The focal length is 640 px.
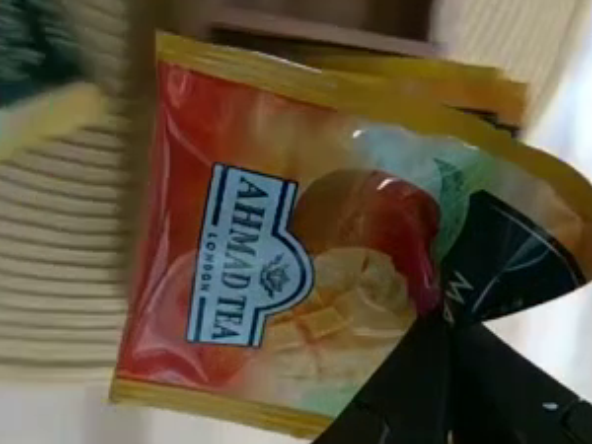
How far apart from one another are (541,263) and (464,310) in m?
0.015

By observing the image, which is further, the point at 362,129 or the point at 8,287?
the point at 8,287

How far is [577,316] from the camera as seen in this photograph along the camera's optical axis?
0.319 m

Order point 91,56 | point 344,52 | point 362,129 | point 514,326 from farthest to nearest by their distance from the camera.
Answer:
point 514,326 > point 91,56 > point 344,52 > point 362,129

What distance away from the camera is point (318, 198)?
0.348ft

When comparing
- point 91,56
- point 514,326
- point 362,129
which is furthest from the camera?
point 514,326

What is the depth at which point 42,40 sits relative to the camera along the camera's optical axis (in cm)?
17.9

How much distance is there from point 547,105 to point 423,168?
7.63 inches

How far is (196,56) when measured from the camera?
104mm

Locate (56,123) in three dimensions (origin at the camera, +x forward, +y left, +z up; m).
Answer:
(0.186, 0.064, 0.026)

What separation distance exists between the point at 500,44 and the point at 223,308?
0.613ft

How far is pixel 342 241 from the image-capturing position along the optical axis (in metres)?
0.107

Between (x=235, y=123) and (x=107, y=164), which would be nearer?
(x=235, y=123)

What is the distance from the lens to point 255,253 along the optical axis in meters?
0.110

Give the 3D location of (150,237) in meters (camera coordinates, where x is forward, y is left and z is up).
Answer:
(0.111, 0.023, -0.003)

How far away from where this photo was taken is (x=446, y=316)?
0.104 metres

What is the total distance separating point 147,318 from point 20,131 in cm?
9.2

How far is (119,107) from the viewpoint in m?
0.192

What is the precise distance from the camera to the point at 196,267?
0.111 m

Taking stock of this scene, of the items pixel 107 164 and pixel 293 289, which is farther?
pixel 107 164

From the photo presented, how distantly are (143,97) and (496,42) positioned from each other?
13.9 cm

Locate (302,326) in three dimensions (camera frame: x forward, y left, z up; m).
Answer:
(0.111, -0.002, -0.018)
